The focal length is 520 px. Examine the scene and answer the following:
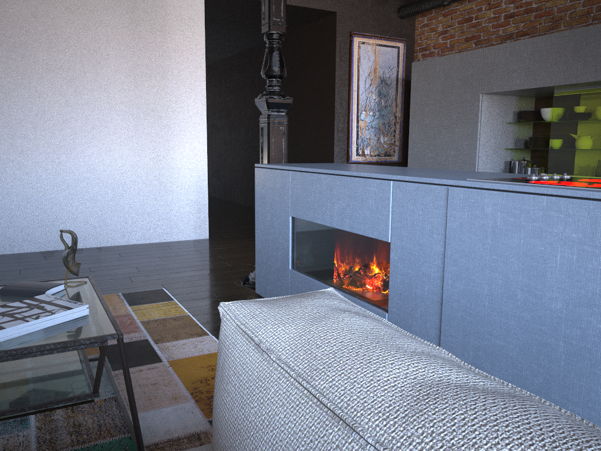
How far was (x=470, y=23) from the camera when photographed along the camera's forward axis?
5.49 metres

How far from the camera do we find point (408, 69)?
6292mm

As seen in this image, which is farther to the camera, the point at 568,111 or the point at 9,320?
the point at 568,111

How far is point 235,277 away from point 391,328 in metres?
3.00

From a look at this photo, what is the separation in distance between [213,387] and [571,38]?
352 cm

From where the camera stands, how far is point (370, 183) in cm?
218

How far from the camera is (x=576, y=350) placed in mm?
1401

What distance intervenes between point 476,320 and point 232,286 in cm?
212

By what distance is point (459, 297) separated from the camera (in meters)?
1.77

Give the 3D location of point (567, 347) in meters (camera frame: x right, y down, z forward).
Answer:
(0.73, 0.32, 1.43)

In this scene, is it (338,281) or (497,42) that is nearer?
(338,281)

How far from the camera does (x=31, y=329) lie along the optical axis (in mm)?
1514

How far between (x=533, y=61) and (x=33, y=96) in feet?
13.6

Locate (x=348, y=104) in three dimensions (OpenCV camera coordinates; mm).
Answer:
(547, -1424, 5949)

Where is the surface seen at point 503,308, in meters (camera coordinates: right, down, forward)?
(0.63, 0.24, 1.61)

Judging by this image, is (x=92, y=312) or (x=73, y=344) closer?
(x=73, y=344)

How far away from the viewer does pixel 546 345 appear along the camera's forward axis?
1.48 metres

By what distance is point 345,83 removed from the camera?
5.91 meters

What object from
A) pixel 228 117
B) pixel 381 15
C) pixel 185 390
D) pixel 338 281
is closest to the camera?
pixel 185 390

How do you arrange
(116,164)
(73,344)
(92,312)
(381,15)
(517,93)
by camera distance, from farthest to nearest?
(381,15), (116,164), (517,93), (92,312), (73,344)

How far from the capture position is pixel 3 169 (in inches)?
175

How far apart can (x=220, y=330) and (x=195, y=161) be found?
4417mm

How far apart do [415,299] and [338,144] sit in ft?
13.7
